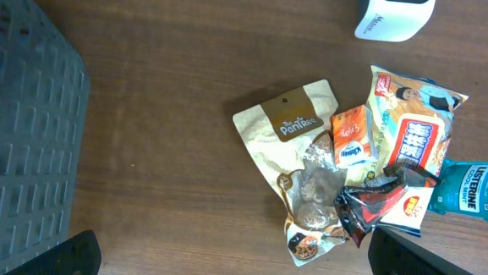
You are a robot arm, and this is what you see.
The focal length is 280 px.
Q: The orange snack bag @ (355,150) on the left side of the tool? Write 1 for yes and 0 for no.
A: 0
Q: Given the gripper's current pointing direction, how far ahead of the fingertips is the orange snack bag? No need to be exact.
A: 10 inches
